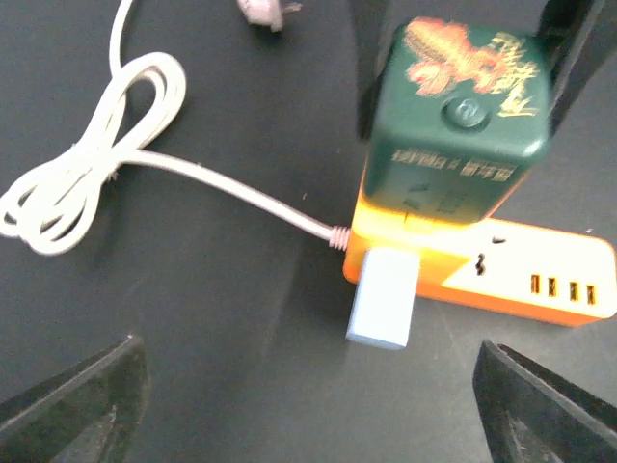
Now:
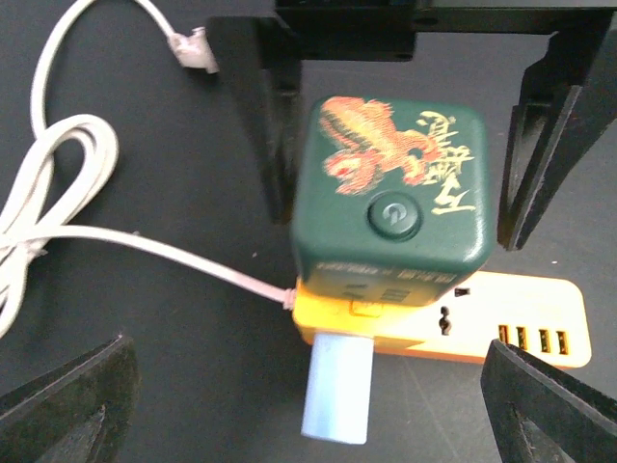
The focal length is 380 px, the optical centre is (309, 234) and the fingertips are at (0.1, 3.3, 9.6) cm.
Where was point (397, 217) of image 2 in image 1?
[468, 114]
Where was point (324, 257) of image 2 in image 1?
[401, 145]
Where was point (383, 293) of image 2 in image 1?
[440, 201]
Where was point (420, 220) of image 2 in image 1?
[488, 117]
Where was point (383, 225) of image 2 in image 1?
[455, 119]
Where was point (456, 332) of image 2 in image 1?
[490, 275]
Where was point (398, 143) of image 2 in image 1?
[471, 60]
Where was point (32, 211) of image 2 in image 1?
[108, 136]
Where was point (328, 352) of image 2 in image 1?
[381, 262]
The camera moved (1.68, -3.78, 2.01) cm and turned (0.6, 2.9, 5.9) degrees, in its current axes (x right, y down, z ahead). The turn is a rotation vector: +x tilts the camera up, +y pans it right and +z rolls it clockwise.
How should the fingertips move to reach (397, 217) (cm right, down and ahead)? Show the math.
In image 1: (468, 114)
Lens distortion: small
With the camera's turn undone = (468, 114) rotated by (-0.6, -2.9, -5.9) degrees = (433, 106)
Disparity in y = 106 - 217 = -111 px
Pixels from centre = 106 - 234 = -128 px
Depth = (focal length · move down - pixels from centre · move ahead) / disparity = (380 · (-3.78) - (-128) · 2.01) / (-111) = (-1436.4 - (-257.28)) / (-111) = -1179.12 / (-111) = 10.6 cm
Right of the camera = (x - centre x) · depth / focal length = (397 - 309) · 10.6 / 380 = 2.5 cm
Down from the camera = (y - centre y) · depth / focal length = (217 - 234) · 10.6 / 380 = -0.5 cm
Offset = (right, down, depth) - fingertips = (2.5, -0.5, 10.6) - (0.1, 3.3, 9.6) = (2.4, -3.8, 1.0) cm
Is that point where the fingertips would close? no
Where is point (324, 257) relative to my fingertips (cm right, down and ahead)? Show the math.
In image 1: (401, 145)
Lens distortion: small
With the camera's turn undone = (401, 145) rotated by (-0.6, -2.9, -5.9) degrees = (371, 142)
Disparity in y = 142 - 257 = -115 px
Pixels from centre = 142 - 234 = -92 px
Depth = (focal length · move down - pixels from centre · move ahead) / disparity = (380 · (-3.78) - (-92) · 2.01) / (-115) = (-1436.4 - (-184.92)) / (-115) = -1251.48 / (-115) = 10.9 cm
Right of the camera = (x - centre x) · depth / focal length = (324 - 309) · 10.9 / 380 = 0.4 cm
Down from the camera = (y - centre y) · depth / focal length = (257 - 234) · 10.9 / 380 = 0.7 cm
Offset = (right, down, depth) - fingertips = (0.4, 0.7, 10.9) - (0.1, 3.3, 9.6) = (0.3, -2.6, 1.3) cm
Is that point where the fingertips would close? no
